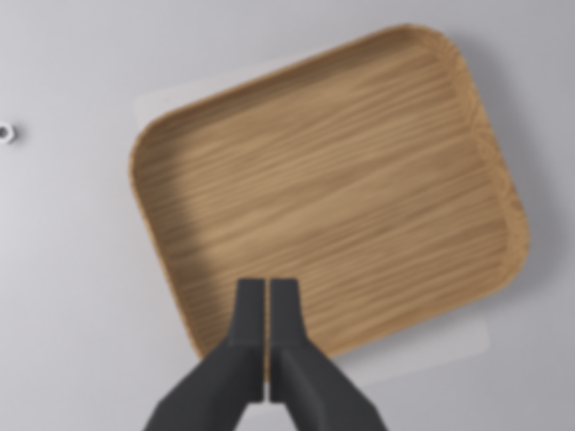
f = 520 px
How far off is the spot at pixel x=307, y=314 from whoever took this picture, in inches?
=> 16.8 inches
Q: distance between the spot at pixel x=235, y=218 and the tray near x=333, y=193, in inches?
=> 3.3 inches
Range to the tray near x=333, y=193, in inches?
=> 16.9 inches
i need the depth for the spot at pixel x=105, y=152
Use inches.
=> 16.6 inches
Camera distance of the spot at pixel x=559, y=262, in inches?
=> 17.4 inches
